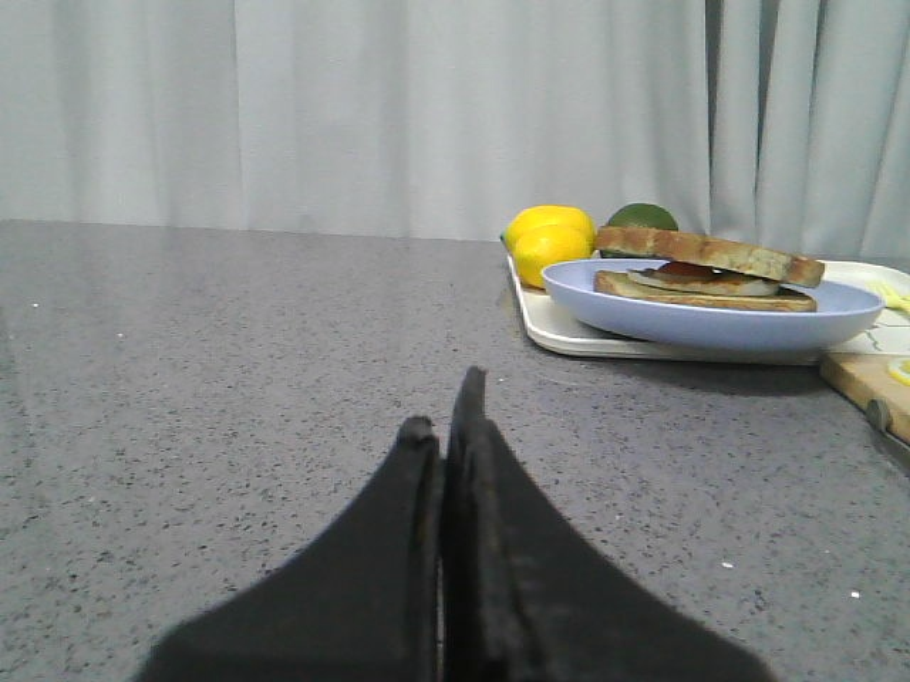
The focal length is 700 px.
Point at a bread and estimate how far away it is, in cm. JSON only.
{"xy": [649, 242], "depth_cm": 45.0}
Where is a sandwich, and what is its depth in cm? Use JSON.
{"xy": [708, 270], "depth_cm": 48.8}
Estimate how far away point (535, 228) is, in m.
0.62
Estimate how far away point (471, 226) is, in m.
0.78
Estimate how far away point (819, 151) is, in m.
0.77
